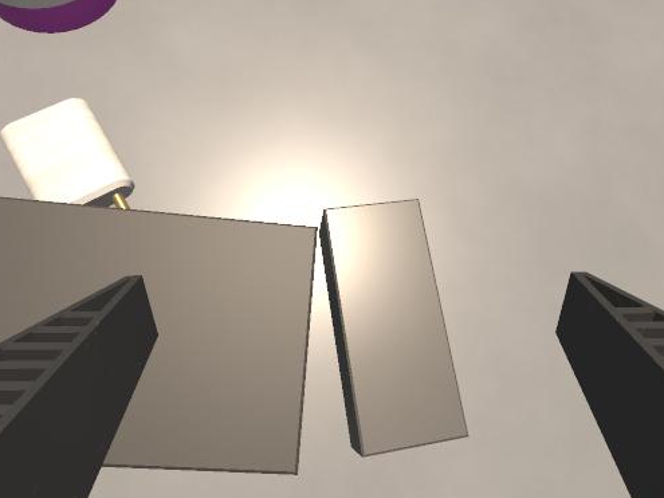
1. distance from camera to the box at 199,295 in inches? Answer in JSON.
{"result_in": 5.0}
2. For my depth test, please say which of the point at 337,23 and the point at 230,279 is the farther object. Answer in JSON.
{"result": "point at 337,23"}
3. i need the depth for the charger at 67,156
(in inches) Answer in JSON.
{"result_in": 7.6}
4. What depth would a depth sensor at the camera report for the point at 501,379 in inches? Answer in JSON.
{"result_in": 7.8}
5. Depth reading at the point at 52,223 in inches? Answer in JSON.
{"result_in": 5.0}
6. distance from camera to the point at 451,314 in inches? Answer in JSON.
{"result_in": 8.0}
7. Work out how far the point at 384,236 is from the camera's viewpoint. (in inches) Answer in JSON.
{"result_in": 7.0}
